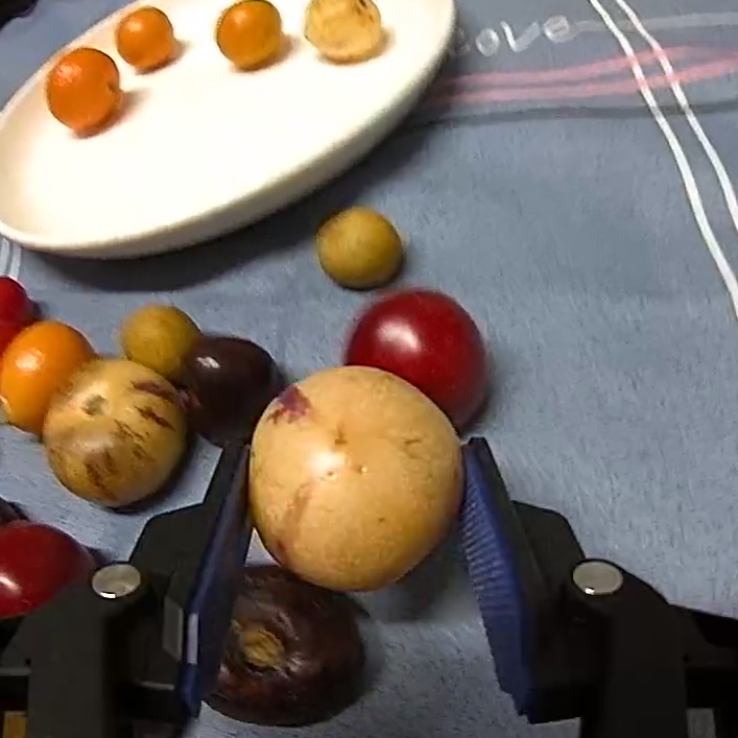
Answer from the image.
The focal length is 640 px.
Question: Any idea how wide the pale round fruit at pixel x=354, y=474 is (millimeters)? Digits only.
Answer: 36

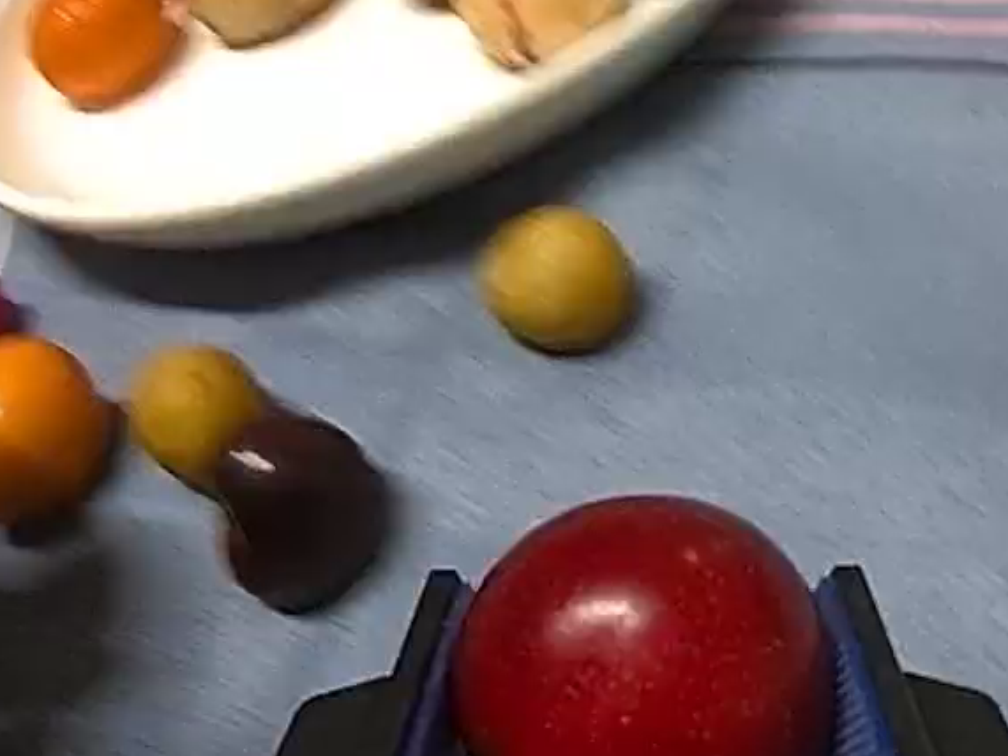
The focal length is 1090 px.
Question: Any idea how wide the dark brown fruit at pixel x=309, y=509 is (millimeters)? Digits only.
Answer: 30

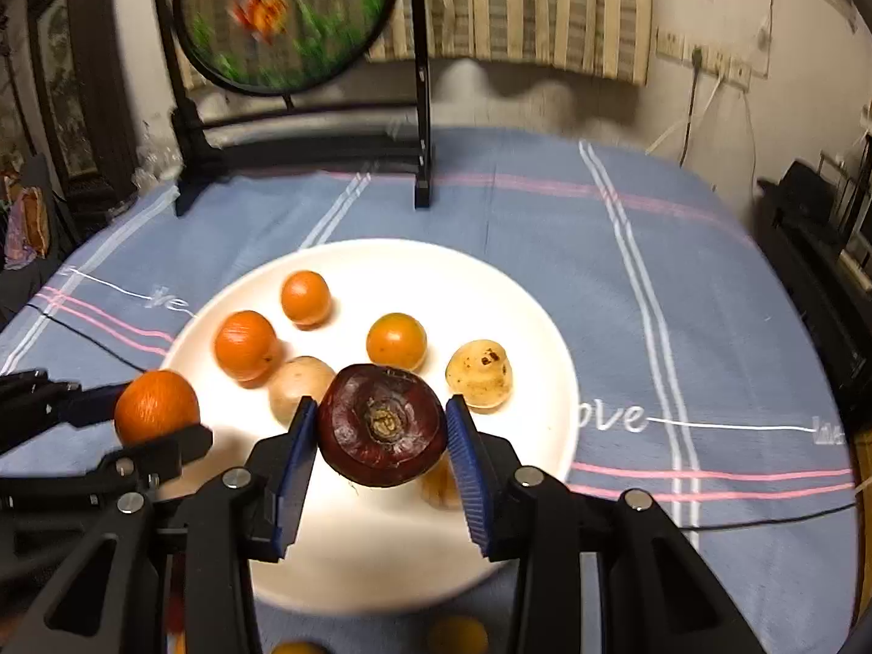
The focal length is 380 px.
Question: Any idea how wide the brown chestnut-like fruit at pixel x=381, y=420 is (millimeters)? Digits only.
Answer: 39

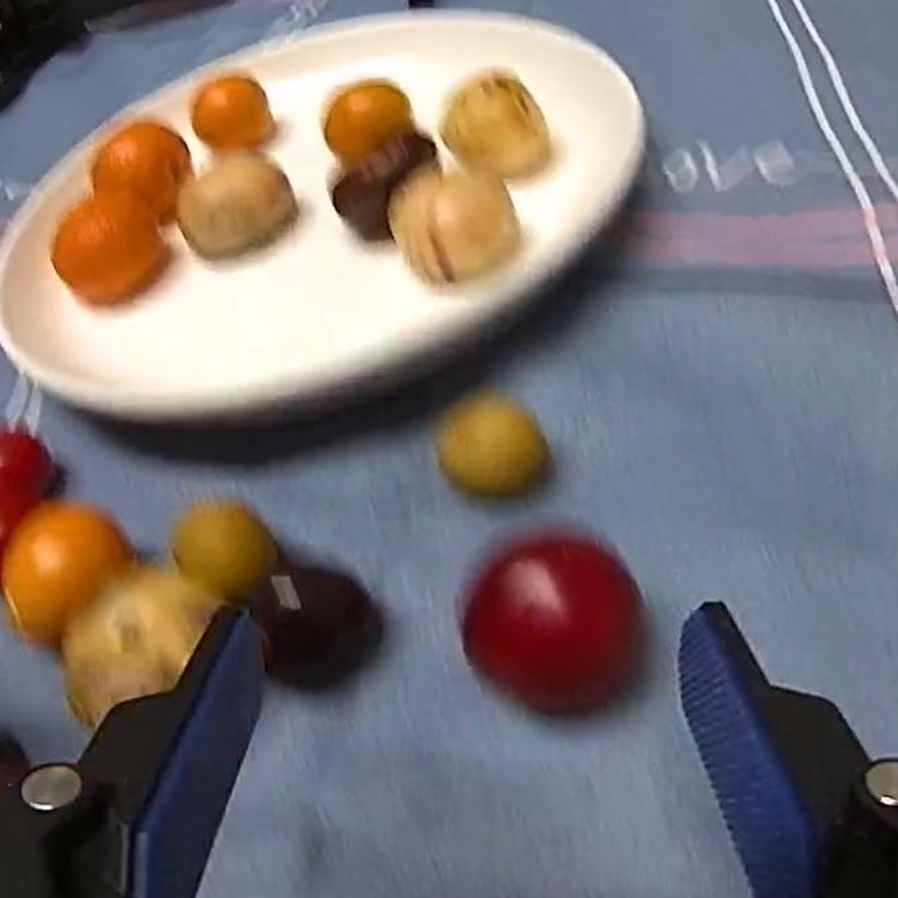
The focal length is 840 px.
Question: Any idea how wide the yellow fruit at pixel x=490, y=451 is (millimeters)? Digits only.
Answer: 26

